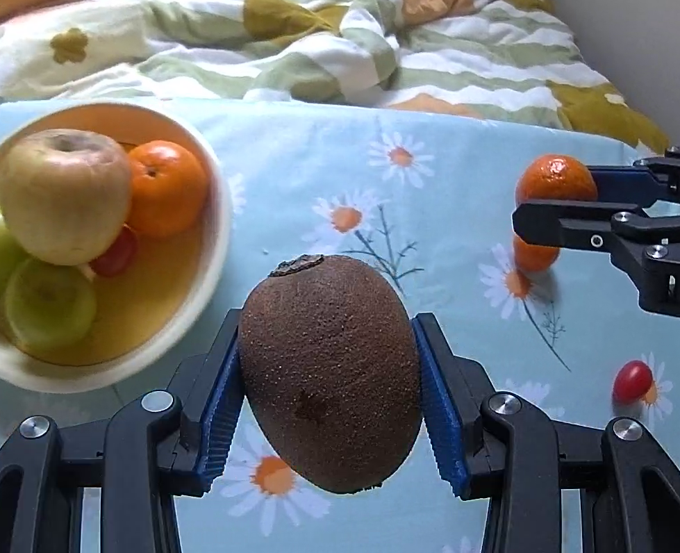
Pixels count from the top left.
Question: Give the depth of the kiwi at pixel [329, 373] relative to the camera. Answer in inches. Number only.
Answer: 3.8

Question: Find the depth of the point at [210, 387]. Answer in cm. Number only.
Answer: 8.6

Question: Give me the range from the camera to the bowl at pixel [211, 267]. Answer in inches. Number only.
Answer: 8.7

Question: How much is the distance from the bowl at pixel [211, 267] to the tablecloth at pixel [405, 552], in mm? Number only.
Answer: 196

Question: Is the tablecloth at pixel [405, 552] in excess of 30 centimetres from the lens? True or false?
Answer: False.

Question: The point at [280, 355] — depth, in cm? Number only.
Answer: 10.0

